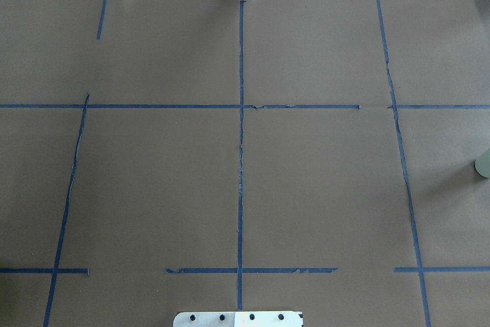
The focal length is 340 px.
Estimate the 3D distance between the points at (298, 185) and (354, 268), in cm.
22.1
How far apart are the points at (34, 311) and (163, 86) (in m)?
0.589
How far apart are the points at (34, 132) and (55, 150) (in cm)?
7.5
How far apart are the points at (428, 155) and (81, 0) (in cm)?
106.2
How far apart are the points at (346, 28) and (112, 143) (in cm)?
71.5
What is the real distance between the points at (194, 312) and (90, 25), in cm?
81.7
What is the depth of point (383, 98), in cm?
90.8
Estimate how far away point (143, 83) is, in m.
0.925
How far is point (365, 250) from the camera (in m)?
0.774
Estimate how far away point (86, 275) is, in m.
0.752
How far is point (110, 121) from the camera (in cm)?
88.3
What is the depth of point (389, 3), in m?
1.020
